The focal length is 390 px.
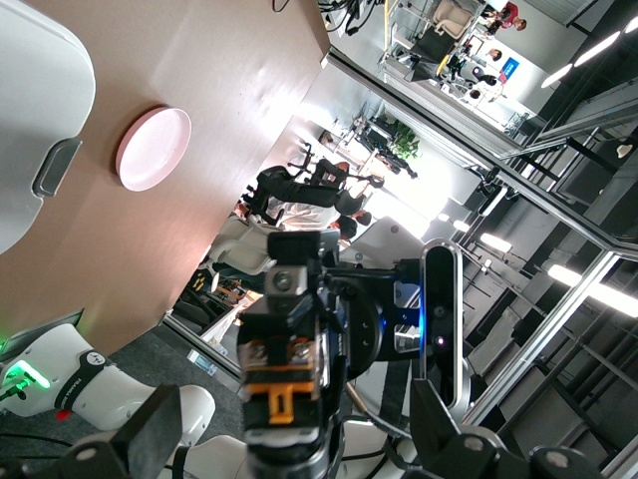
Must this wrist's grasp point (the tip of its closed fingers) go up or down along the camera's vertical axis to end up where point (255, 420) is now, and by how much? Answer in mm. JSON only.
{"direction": "down", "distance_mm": 25}

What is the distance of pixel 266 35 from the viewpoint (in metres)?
0.881

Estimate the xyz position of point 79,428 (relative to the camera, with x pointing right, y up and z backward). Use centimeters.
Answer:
(-63.5, -48.3, -100.0)

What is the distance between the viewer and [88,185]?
658 mm

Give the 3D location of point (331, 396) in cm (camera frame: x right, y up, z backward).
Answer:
(0.5, -8.7, -22.0)

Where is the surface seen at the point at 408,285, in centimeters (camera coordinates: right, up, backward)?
(6.6, -3.3, -29.9)

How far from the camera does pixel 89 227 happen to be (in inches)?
28.81

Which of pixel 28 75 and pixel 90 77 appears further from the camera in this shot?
pixel 90 77

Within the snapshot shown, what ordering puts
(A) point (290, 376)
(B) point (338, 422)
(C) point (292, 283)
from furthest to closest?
(B) point (338, 422), (C) point (292, 283), (A) point (290, 376)

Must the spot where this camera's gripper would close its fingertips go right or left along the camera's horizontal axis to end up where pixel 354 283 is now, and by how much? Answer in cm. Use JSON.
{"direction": "right", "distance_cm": 3.4}

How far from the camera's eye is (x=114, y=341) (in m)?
1.198

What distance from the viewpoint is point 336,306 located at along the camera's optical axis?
0.259m

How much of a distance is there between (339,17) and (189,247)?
2.925 ft

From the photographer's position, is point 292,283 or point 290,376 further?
point 292,283

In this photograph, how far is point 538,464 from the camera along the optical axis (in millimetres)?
96

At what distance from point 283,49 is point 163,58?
45.0 cm

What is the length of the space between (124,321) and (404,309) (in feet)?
3.655

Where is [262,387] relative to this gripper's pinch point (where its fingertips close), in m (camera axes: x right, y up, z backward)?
(-0.019, -0.008, -0.023)

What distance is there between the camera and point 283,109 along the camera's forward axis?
1271 millimetres

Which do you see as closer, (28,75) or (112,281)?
(28,75)

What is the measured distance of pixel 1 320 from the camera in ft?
2.213

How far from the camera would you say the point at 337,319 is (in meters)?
0.252

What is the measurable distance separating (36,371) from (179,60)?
66.8cm

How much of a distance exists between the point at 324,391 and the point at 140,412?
110mm

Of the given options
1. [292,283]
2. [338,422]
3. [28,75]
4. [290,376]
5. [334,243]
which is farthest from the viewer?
[28,75]

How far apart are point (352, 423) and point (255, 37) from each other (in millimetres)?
812

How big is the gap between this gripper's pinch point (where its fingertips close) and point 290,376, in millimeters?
22
